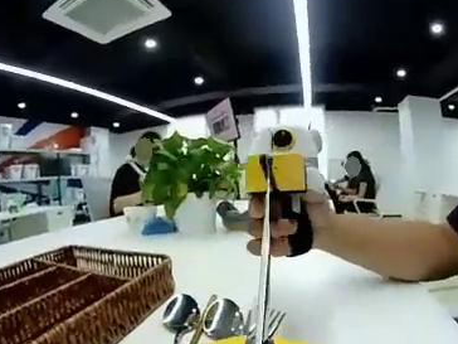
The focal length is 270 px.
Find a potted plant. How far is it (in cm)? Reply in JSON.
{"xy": [190, 172], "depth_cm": 72.1}
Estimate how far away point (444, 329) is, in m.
0.204
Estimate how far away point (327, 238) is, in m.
0.335
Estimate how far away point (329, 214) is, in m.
0.323
